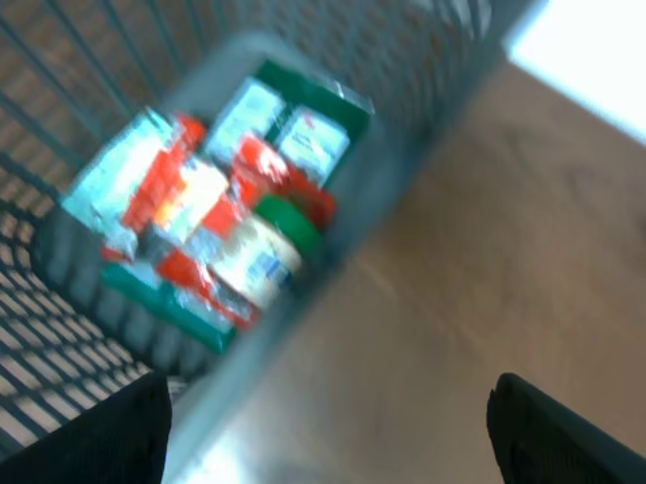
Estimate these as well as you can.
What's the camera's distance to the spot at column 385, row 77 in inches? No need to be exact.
17 inches

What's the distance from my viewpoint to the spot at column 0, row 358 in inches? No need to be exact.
10 inches

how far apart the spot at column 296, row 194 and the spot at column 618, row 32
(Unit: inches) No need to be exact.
15 inches

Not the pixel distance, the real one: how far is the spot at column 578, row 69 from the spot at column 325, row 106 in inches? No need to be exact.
12 inches

